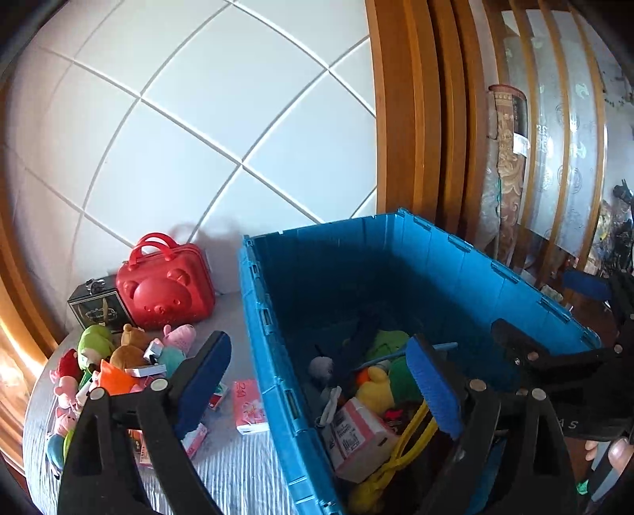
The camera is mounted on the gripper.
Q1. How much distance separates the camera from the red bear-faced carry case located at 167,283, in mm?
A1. The red bear-faced carry case located at 167,283 sits about 574 mm away.

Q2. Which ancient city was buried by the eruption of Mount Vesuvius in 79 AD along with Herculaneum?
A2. The city of Pompeii was buried by that eruption.

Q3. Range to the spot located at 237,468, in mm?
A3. The spot located at 237,468 sits about 324 mm away.

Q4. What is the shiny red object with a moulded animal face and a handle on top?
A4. A small carry case

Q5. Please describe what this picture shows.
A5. A wide-angle view shows black and blue gripper jaws over a blue plastic container holding assorted items, beside a silvery surface with colourful plush toys, small boxes and a red case against a white tiled wall.

